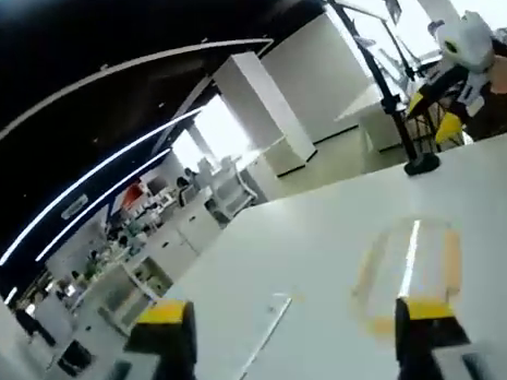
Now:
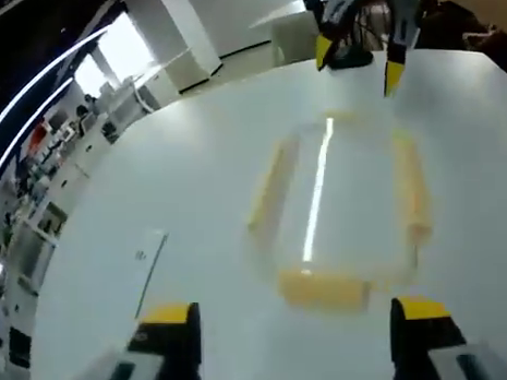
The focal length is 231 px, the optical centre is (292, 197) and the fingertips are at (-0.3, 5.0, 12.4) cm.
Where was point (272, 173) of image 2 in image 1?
[369, 256]
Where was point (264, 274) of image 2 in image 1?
[362, 323]
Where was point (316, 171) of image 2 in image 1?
[406, 255]
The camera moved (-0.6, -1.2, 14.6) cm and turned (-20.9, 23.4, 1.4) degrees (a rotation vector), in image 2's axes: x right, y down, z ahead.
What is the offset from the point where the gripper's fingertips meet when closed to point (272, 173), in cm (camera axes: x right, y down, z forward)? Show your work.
In image 1: (369, 256)
Lens distortion: small
Corrected for the turn = (369, 256) rotated by (20.9, -23.4, -1.4) degrees = (271, 168)
Parallax in y = 168 - 173 = -5 px, too small to triangulate
Depth ≈ 26.1 cm
Right of the camera ≈ -2.4 cm
Down from the camera ≈ -2.8 cm
Offset = (right, down, depth) - fingertips = (-2.4, -2.8, 26.1) - (-0.3, 5.0, 12.4) = (-2.1, -7.8, 13.7) cm
Between the fingers? no
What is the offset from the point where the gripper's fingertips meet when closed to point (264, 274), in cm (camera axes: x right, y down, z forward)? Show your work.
In image 1: (362, 323)
Lens distortion: too large to triangulate
Depth ≈ 18.7 cm
Right of the camera ≈ -2.4 cm
Down from the camera ≈ 6.5 cm
Offset = (right, down, depth) - fingertips = (-2.4, 6.5, 18.7) - (-0.3, 5.0, 12.4) = (-2.1, 1.5, 6.3) cm
Between the fingers? no
